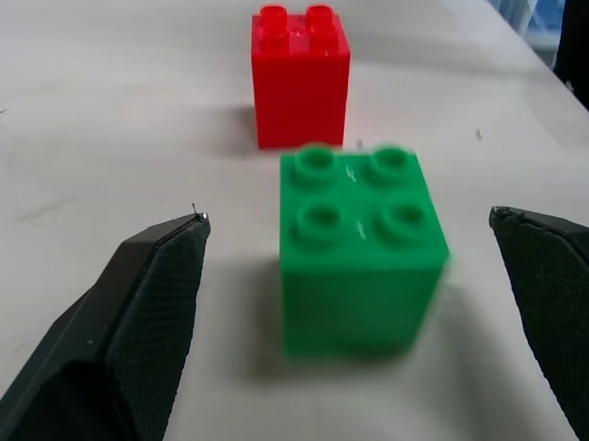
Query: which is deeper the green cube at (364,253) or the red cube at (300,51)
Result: the red cube
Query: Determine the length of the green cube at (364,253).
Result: roughly 1.9 in
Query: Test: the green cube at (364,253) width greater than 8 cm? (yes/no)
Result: no
